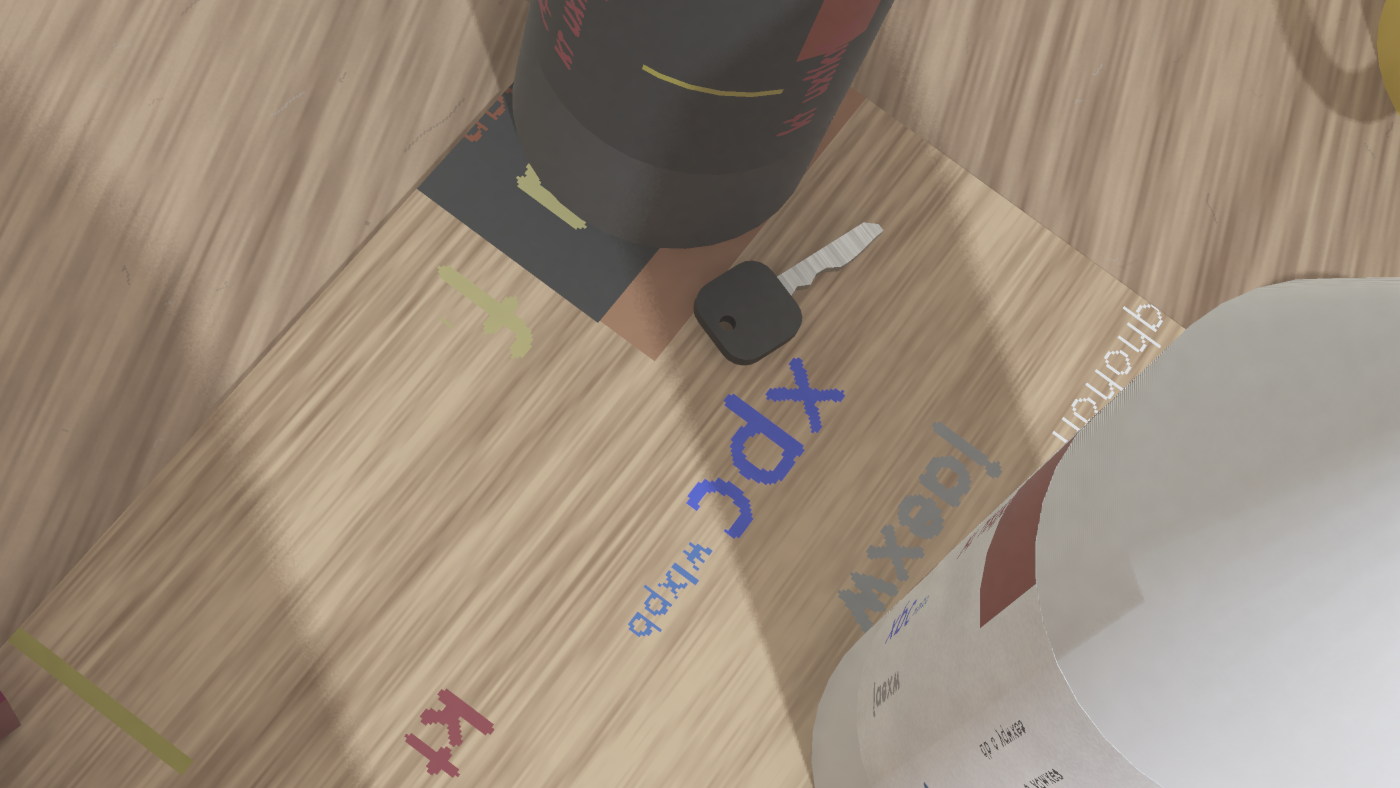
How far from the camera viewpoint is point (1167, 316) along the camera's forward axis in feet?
1.700

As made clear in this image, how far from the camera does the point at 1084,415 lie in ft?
1.654

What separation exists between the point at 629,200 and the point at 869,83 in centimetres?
8.4

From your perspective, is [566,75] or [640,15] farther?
[566,75]

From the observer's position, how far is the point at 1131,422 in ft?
0.968

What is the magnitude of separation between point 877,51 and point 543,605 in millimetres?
172

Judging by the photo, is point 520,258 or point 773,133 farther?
point 520,258

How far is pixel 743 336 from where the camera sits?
19.31 inches

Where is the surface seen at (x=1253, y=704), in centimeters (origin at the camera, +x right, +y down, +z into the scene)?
(7.5, 4.2, 28.0)

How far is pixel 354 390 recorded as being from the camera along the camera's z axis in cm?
47.2

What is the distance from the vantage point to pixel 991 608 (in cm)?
34.4

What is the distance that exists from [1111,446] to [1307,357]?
0.122ft

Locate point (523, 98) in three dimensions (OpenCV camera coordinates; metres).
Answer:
(-0.042, -0.070, 0.488)

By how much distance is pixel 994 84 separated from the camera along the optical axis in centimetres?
53.5

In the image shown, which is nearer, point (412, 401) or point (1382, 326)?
point (1382, 326)

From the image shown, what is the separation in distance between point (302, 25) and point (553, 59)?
0.273 feet

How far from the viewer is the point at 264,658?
17.59 inches
